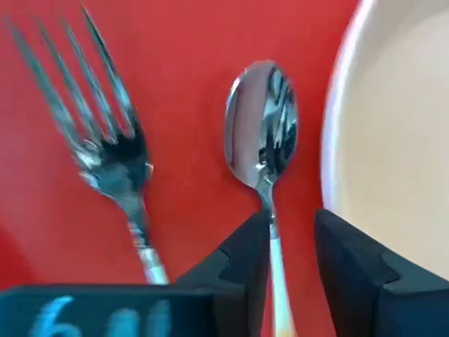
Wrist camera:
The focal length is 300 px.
<question>After mirroring the image left-to-right, is the plate located at [443, 135] on the right or left side?
A: left
B: right</question>
<answer>A: left</answer>
<question>Which direction of camera yaw, right or left, would bring the plate located at [443, 135] closer to the middle of the image?
A: right
B: left</question>
<answer>A: right</answer>
